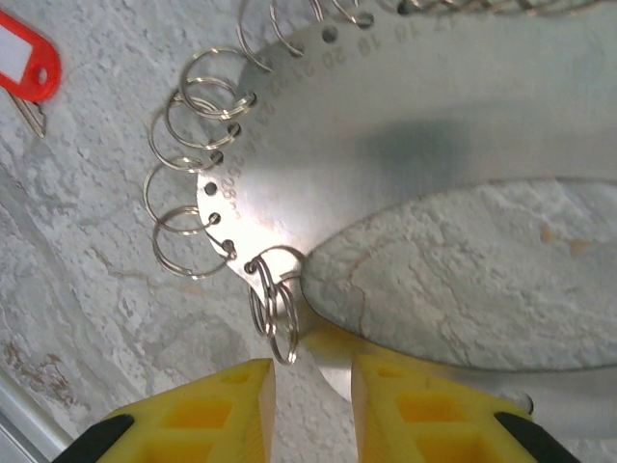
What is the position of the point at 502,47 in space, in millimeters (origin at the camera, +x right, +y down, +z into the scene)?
(48, -46, 92)

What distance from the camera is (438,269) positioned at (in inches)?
4.07

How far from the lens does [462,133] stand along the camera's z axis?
3.82 inches

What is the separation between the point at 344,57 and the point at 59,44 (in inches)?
3.87

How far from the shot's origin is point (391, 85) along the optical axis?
100 mm

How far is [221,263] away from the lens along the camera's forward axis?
12.1cm

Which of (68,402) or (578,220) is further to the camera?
(68,402)

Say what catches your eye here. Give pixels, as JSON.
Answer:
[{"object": "keyring", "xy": [405, 87]}]

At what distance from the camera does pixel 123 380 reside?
139 millimetres

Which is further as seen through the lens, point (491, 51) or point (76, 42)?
point (76, 42)

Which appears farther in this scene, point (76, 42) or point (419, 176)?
point (76, 42)

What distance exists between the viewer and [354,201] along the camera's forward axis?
10.7cm

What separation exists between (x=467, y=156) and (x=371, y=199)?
1.06 inches

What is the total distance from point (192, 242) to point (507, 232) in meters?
0.093

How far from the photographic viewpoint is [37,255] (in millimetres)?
141

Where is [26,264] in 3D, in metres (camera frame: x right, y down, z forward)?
(-0.109, 0.013, 0.144)

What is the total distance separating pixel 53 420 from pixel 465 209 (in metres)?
0.177

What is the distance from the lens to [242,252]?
0.118m
